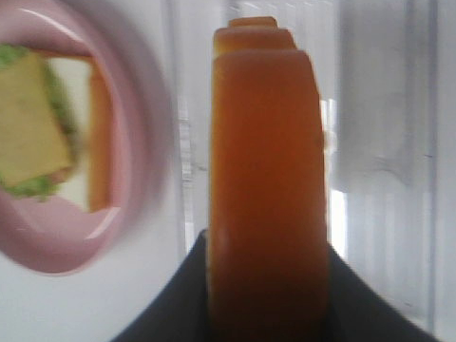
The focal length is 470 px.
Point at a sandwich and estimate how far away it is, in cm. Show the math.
Location: (31, 109)
Edges: (26, 197), (30, 49)
Span in the image = sqrt((30 - 26)^2 + (197 - 49)^2) = 148 px
Physical span ≈ 10.9 cm
Distance = focal length * physical span / span in the image = 470 * 10.9 / 148 = 34.6 cm
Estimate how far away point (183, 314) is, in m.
0.079
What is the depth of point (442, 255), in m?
0.253
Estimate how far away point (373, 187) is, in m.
0.263
